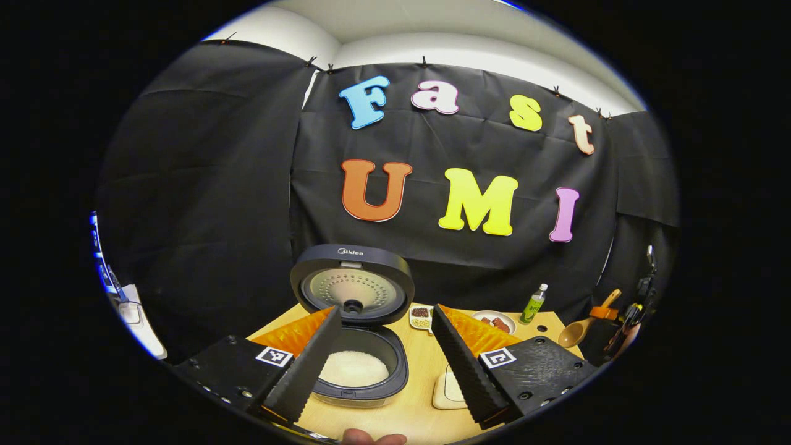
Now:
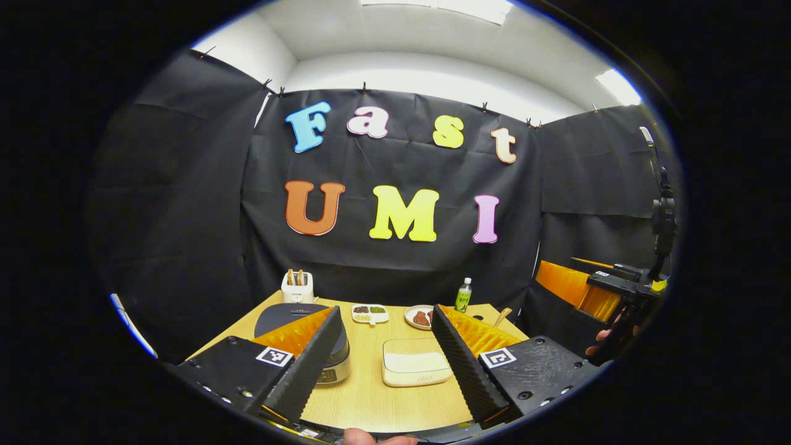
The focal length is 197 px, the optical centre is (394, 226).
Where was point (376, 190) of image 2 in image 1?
[448, 173]
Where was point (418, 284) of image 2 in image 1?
[488, 285]
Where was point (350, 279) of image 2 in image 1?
[411, 273]
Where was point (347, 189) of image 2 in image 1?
[415, 170]
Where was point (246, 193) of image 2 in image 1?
[296, 173]
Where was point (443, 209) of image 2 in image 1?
[522, 199]
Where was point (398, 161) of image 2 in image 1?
[473, 141]
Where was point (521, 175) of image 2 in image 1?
[599, 169]
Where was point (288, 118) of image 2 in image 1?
[341, 94]
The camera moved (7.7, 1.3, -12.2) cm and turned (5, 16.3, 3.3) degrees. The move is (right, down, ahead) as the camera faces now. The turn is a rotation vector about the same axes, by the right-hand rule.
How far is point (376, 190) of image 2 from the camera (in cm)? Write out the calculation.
Same point in image 1: (448, 173)
Lens distortion: too large to triangulate
Estimated depth ≈ 95.0 cm
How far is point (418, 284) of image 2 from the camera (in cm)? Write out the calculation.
Same point in image 1: (488, 285)
Lens distortion: too large to triangulate
Estimated depth ≈ 100.5 cm
